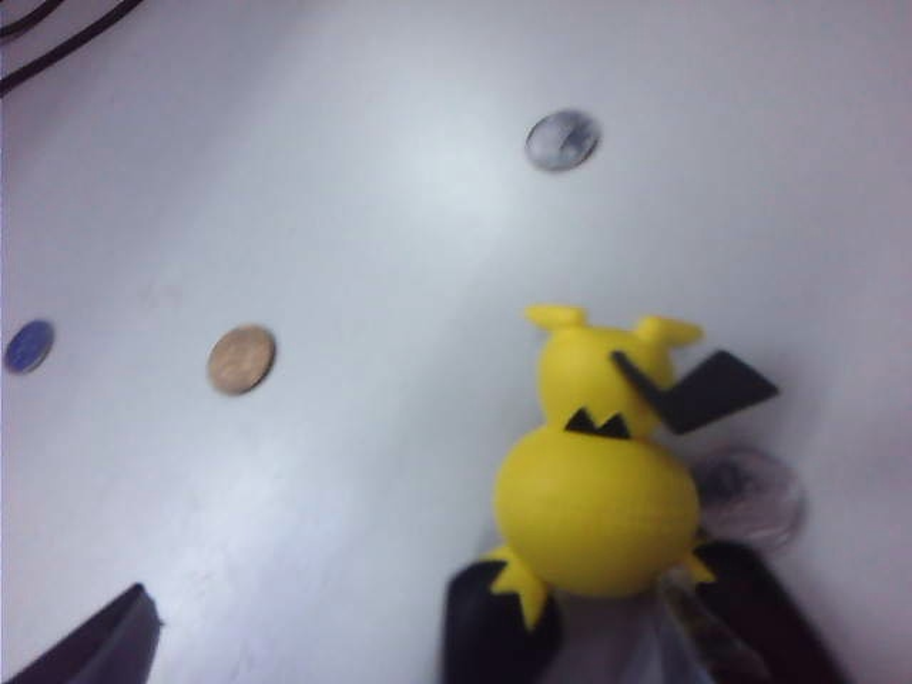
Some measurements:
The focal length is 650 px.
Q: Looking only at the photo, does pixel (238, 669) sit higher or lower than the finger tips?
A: lower
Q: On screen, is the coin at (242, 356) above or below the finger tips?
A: above
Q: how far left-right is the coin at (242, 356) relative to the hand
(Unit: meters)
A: left by 0.053
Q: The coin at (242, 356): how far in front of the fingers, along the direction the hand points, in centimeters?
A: 8.5
